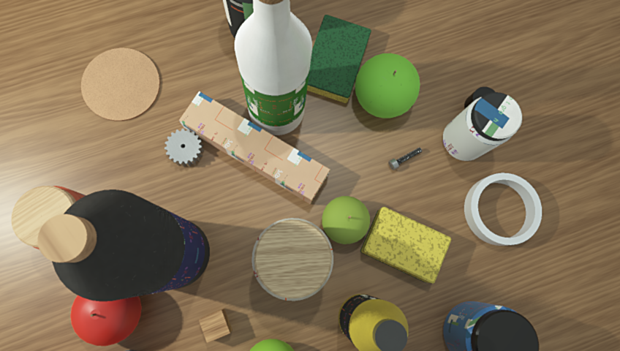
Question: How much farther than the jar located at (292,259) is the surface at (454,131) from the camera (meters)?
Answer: 0.118 meters

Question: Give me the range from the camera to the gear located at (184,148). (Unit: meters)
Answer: 0.605 meters

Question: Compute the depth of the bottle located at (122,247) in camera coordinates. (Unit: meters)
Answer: 0.336 meters

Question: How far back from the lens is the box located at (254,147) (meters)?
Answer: 0.593 meters

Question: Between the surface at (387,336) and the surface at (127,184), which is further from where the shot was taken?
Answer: the surface at (127,184)

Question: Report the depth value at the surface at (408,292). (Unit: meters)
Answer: 0.606 meters

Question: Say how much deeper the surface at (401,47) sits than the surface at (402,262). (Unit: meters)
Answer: 0.092 meters

